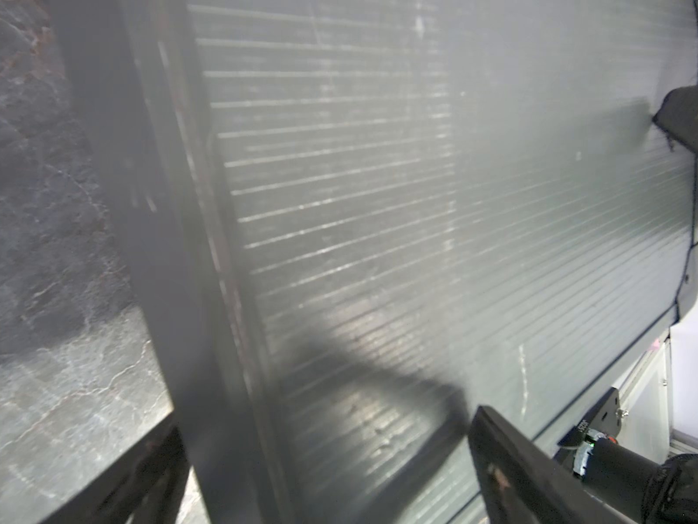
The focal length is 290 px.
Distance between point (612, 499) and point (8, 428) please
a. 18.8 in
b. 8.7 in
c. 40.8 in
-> a
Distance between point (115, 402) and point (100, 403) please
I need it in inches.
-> 0.2 in
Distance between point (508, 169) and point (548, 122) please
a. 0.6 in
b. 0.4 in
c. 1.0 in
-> c
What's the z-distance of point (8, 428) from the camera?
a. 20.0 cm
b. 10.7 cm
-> b
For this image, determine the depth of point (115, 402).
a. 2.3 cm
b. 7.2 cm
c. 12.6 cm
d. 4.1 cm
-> c
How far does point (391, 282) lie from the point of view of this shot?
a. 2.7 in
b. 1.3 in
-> a
